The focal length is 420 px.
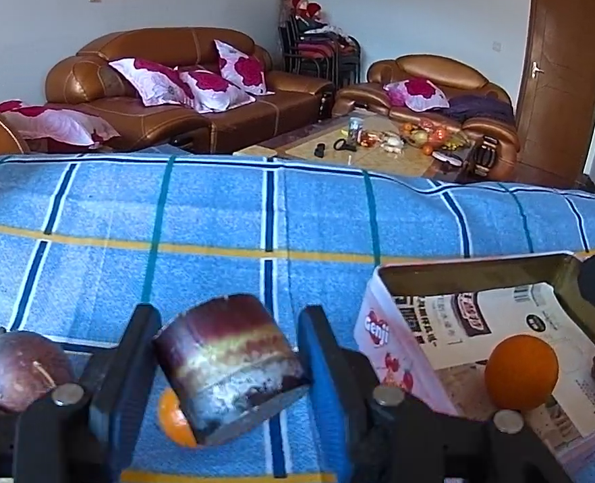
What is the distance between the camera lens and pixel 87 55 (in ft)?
6.58

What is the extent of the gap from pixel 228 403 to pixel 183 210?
21.2 cm

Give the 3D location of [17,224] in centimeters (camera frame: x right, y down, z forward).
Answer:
(-19.6, -1.0, 24.3)

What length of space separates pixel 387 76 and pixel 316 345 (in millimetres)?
3794

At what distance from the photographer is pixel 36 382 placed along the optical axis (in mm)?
138

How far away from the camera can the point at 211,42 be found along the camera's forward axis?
276.0cm

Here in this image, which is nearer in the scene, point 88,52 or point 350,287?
point 350,287

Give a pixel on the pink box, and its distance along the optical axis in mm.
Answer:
(394,349), 202 mm

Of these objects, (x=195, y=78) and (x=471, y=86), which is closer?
(x=195, y=78)

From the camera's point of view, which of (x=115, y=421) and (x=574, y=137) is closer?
(x=115, y=421)

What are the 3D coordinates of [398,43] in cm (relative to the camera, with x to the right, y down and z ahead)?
(108.0, -194.6, 373.7)

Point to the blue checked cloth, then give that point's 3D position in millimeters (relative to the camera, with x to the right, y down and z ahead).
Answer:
(119, 237), at (-120, -2, 261)

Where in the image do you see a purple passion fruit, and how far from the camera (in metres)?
(23, 369), 0.137 metres

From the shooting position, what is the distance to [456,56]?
3570mm

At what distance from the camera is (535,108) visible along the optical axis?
11.415 feet

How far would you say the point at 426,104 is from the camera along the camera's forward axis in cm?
303.7

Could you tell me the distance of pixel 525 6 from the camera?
3.09 m

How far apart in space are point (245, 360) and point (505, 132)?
325.6 cm

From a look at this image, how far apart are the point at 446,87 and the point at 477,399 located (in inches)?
143.68

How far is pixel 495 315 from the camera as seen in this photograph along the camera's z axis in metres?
0.28
